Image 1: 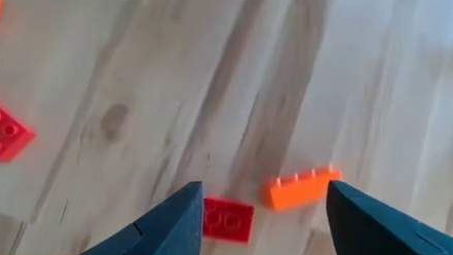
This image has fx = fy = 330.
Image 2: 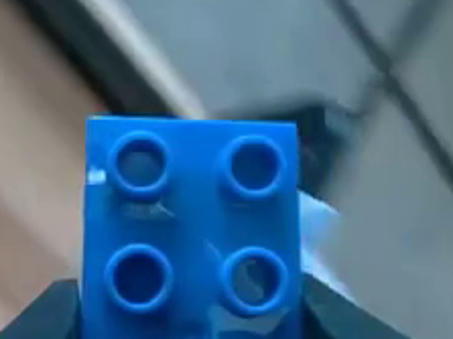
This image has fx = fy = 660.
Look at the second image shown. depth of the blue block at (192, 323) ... 8.7 centimetres
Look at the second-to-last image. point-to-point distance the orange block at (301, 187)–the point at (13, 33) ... 27.6 centimetres
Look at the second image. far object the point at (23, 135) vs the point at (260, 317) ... the point at (23, 135)
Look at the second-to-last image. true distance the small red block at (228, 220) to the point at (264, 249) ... 4.5 centimetres
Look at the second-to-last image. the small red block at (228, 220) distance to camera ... 27.6 centimetres
